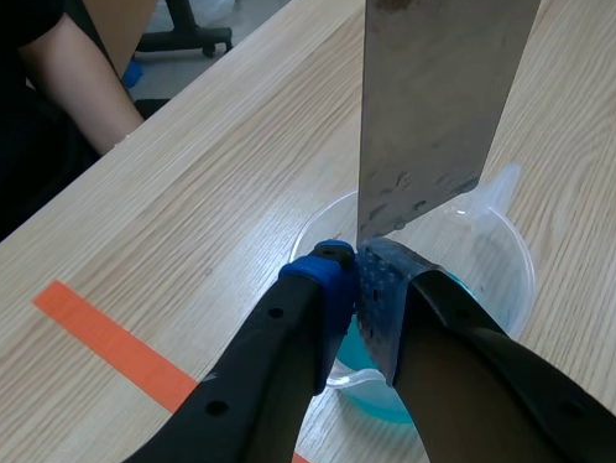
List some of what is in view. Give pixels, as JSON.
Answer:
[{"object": "plate", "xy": [449, 82]}]

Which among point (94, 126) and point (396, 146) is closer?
point (396, 146)

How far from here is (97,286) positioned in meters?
0.311

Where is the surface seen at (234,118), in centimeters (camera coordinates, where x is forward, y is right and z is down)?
(39.8, -6.0, -9.2)

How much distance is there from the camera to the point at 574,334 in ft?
0.829

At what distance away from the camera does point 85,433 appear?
0.832 feet

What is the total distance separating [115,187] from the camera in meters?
0.366

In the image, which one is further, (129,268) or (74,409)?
(129,268)

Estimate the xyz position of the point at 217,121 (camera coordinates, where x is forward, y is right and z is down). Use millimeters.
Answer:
(398, -74, -89)

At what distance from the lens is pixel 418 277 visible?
80 mm

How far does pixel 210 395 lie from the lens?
0.062 m

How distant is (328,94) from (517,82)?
0.494 ft

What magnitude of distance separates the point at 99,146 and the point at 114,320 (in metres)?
0.361

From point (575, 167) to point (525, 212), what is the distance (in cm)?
5.5

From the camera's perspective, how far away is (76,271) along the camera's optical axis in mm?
321

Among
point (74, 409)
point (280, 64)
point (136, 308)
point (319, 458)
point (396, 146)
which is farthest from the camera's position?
point (280, 64)

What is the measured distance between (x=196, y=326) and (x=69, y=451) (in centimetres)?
8.9

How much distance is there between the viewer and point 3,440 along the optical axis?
257 mm
